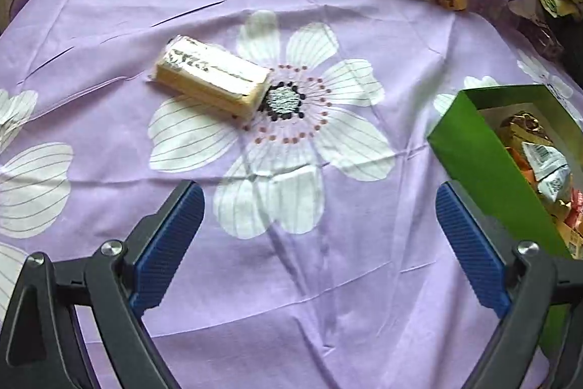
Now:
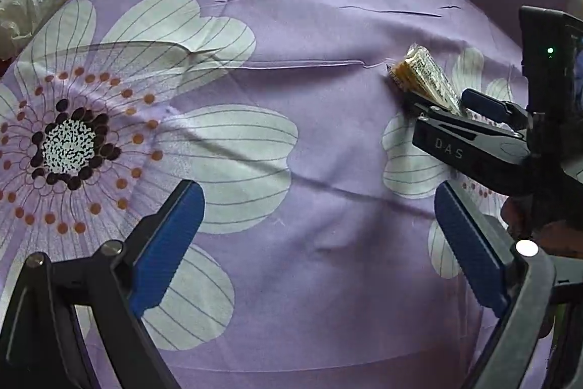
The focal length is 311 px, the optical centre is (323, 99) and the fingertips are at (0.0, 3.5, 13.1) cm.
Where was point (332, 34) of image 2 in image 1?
[94, 67]
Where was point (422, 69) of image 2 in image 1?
[178, 57]
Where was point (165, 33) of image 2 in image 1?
out of view
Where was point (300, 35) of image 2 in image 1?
[69, 78]
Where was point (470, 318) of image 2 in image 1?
[309, 277]
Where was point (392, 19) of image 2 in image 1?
[159, 28]
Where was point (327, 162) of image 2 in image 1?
[97, 164]
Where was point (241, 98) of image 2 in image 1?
[33, 142]
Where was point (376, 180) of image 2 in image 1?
[142, 166]
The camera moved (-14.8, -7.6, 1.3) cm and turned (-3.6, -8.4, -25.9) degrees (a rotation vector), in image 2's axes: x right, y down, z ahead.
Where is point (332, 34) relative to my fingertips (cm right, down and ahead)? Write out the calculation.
Match in image 1: (94, 67)
Lens distortion: too large to triangulate
Depth ≈ 23.7 cm
Right of the camera = (x − centre x) × depth / focal length = (332 − 323) × 23.7 / 311 = 0.7 cm
Down from the camera = (y − centre y) × depth / focal length = (34 − 99) × 23.7 / 311 = -5.0 cm
Offset = (right, down, depth) − fingertips = (0.7, -5.0, 23.7) − (0.0, 3.5, 13.1) = (0.7, -8.5, 10.6) cm
Between the fingers? no
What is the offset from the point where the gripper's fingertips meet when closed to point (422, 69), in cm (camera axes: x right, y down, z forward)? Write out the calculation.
Match in image 1: (178, 57)
Lens distortion: too large to triangulate
Depth ≈ 26.3 cm
Right of the camera ≈ 8.7 cm
Down from the camera ≈ -2.7 cm
Offset = (right, down, depth) − fingertips = (8.7, -2.7, 26.3) − (0.0, 3.5, 13.1) = (8.7, -6.2, 13.2) cm
Between the fingers? no
